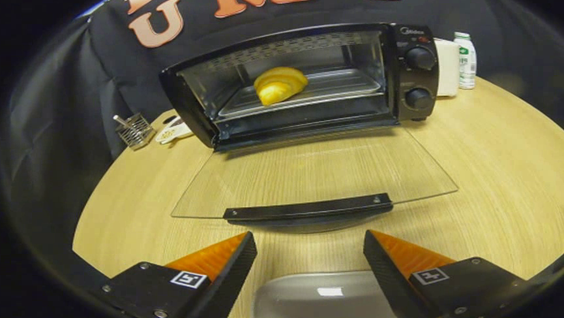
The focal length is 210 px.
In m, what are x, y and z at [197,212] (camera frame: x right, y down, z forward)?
(-0.126, 0.088, 0.286)

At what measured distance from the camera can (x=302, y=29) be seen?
210 millimetres

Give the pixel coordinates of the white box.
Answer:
[446,67]

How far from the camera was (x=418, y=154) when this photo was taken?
0.240 m

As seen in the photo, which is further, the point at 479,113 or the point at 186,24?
the point at 186,24

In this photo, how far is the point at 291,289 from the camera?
164 mm

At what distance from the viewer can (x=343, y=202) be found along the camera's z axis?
0.175 metres

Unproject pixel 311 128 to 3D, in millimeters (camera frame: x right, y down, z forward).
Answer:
(44, -54, 319)

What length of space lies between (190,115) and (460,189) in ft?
1.263

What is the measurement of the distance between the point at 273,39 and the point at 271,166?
0.659 ft

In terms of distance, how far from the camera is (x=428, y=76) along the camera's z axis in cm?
20.9

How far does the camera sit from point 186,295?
0.211 ft

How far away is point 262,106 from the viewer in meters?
0.310

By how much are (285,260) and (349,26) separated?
312 millimetres

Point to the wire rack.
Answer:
(134,130)

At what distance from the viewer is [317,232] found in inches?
8.20

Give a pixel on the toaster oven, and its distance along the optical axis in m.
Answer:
(303, 83), 0.322 m

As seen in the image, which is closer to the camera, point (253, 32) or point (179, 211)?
point (179, 211)

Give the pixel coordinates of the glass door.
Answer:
[310, 171]

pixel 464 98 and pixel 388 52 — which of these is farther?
pixel 464 98

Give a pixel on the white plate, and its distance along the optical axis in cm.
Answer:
[329, 311], 13.6 cm

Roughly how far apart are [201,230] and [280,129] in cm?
20.9
